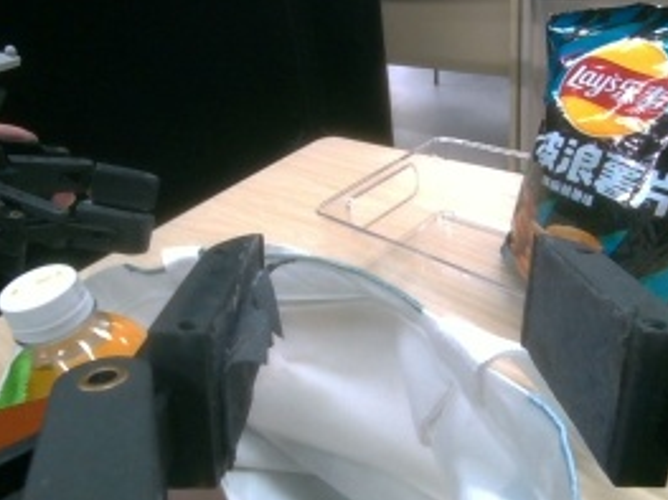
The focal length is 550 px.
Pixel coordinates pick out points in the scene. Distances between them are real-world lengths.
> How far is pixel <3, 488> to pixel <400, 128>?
2304mm
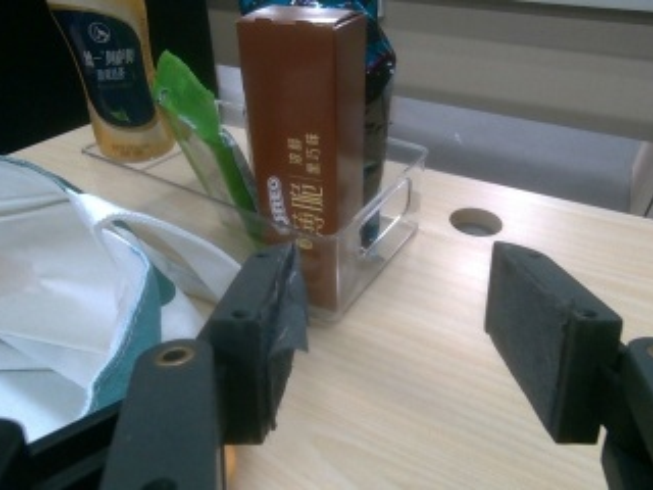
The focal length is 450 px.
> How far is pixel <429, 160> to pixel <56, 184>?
1859mm
